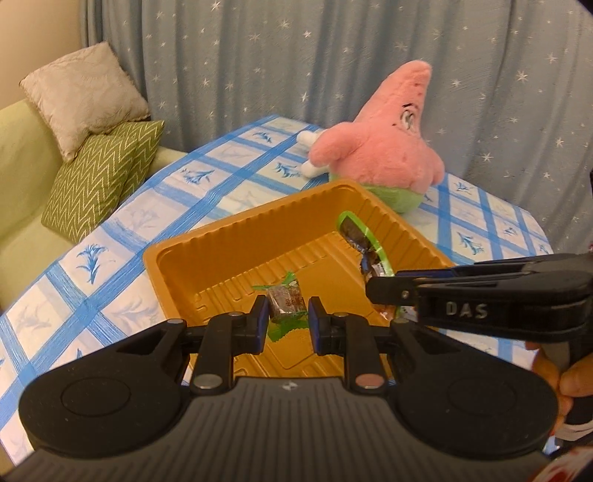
Query: How far does the ribbed orange plastic tray at pixel (178, 267) lie from the point of view of this shot (cm)? No need to be exact.
Result: 26 cm
Query: Guess how far the spot at (436, 63) is from the lens. Report lengths in cm. No need to be exact.
Result: 49 cm
Query: What is the distance between the camera and the spot at (157, 293) (cm)? No need to be exact.
Result: 21 cm
Query: Does the gap between the lens and the spot at (333, 248) exceed 47 cm? (Y/N)
Result: N
Query: The spot at (118, 137) — depth (cm)? No need to be exact.
Result: 72 cm
